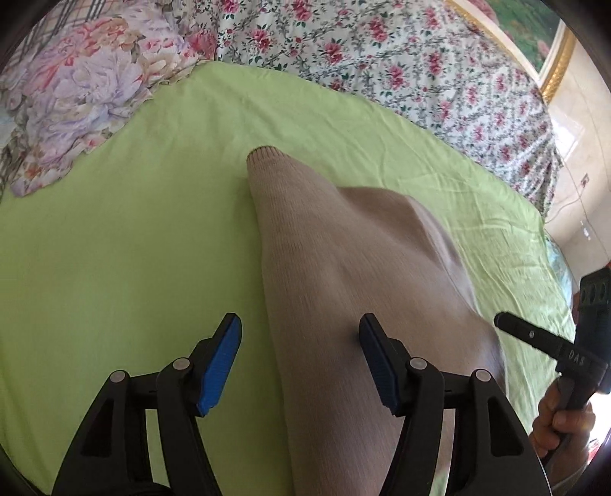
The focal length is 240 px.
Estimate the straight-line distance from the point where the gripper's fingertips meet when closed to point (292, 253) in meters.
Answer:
0.04

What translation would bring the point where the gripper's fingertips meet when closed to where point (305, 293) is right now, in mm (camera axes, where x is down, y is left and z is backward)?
(-13, -3, -6)

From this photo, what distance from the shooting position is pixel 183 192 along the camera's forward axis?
8.70 inches

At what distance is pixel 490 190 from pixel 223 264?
27.96 inches

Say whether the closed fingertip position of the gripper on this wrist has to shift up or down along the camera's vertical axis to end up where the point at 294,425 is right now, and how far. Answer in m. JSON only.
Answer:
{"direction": "down", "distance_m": 0.061}

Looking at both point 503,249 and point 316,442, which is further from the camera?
point 503,249

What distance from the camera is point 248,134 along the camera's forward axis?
29.9 cm

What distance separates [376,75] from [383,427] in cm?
57.6

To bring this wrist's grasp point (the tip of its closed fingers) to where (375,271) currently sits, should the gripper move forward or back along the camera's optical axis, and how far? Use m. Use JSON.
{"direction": "forward", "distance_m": 0.031}

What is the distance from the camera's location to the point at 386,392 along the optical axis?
0.07m

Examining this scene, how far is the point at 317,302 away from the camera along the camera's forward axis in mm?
134

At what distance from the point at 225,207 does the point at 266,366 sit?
15.6 centimetres

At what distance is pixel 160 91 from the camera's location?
292mm

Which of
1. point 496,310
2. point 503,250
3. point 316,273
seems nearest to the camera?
point 316,273

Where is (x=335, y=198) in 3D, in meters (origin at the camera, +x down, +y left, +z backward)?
(-0.052, -0.031, -0.212)

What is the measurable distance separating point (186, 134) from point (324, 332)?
30.5cm

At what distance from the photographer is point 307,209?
0.591 feet

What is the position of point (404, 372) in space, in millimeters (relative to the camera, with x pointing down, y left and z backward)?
(42, -37, -72)

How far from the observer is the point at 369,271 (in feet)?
0.52

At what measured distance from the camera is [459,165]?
468 mm

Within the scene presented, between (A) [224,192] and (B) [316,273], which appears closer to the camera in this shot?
(B) [316,273]

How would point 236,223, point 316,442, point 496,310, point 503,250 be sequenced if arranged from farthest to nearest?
point 503,250 → point 496,310 → point 236,223 → point 316,442

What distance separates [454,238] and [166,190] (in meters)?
0.44

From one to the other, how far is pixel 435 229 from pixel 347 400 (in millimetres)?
221

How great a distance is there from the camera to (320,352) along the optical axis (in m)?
0.12

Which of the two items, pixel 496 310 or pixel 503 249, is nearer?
pixel 496 310

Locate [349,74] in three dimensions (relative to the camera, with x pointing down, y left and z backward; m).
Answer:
(-0.396, -0.105, -0.397)
